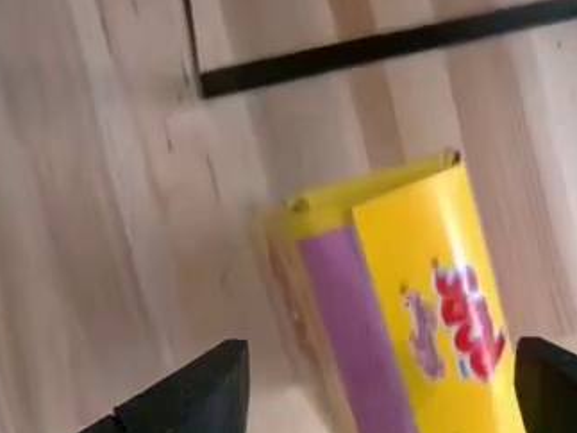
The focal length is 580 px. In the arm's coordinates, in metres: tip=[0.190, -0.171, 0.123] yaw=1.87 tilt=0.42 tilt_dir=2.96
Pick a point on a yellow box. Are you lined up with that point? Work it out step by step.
Yellow box: at (413, 351)
Where the gripper would land: (379, 353)
Offset right in the image ≈ 0.006 m
Offset up in the image ≈ 0.000 m
Image right, in the arm's axes = (cos(yaw), sin(yaw)) = (cos(1.87), sin(1.87)) = (-0.295, 0.956)
Image up, in the arm's axes = (-sin(yaw), cos(yaw)) = (-0.956, -0.295)
Move = offset right × image right + offset up × image up = 0.006 × (-0.295, 0.956) + 0.000 × (-0.956, -0.295) = (-0.002, 0.006) m
Goal = tip + move = (0.190, -0.171) + (-0.002, 0.006) = (0.188, -0.165) m
Length of the move = √((-0.002)² + 0.006²) = 0.006 m
Lined up (within 0.02 m)? 0.006 < 0.02, so yes
